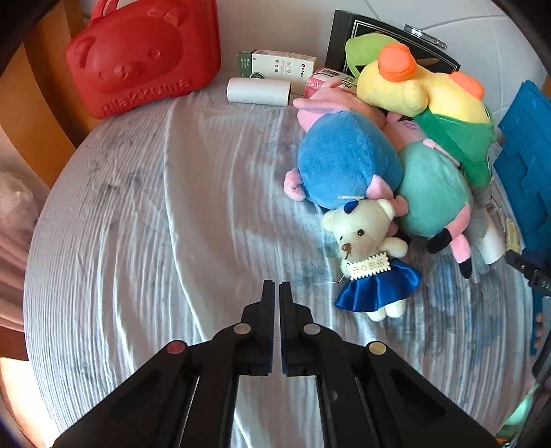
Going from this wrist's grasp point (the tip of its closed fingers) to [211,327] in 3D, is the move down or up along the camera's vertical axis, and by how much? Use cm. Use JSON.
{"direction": "down", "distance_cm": 4.5}

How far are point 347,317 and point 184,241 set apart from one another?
169 millimetres

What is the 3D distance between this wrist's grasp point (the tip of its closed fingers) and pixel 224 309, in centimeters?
6.7

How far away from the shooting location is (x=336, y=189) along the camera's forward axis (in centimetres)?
17.3

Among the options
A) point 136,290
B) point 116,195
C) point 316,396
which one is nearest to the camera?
point 316,396

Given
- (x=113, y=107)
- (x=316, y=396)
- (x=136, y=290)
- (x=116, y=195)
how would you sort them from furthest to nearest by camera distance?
(x=113, y=107)
(x=116, y=195)
(x=136, y=290)
(x=316, y=396)

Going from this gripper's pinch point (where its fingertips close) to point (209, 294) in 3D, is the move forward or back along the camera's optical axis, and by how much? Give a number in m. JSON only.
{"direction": "forward", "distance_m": 0.045}

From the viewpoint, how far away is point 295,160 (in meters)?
0.248

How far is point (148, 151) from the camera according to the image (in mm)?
254

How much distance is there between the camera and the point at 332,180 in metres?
0.170

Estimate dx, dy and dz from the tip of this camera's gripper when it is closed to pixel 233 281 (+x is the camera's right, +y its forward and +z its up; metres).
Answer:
(-0.036, 0.053, -0.008)

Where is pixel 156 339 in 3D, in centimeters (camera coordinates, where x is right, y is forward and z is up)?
(-10.9, 15.7, -9.9)

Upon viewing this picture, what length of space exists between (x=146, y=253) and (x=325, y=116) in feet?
0.758

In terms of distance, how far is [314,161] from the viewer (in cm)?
17.4

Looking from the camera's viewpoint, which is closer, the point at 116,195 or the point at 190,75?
the point at 116,195

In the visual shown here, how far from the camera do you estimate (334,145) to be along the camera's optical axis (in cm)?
16.4

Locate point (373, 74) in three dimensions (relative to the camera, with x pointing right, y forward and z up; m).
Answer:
(0.106, 0.161, 0.170)

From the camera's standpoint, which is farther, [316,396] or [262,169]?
[262,169]

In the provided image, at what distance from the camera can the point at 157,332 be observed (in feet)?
0.523

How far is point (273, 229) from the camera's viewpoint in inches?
8.14

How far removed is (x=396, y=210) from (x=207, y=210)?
0.182 meters

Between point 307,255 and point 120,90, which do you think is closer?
point 307,255

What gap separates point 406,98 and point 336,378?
220mm

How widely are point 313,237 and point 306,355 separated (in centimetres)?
14.5

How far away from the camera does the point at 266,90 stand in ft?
0.896

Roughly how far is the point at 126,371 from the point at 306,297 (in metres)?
0.198

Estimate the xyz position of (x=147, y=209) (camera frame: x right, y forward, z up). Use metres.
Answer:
(-0.147, 0.213, 0.027)
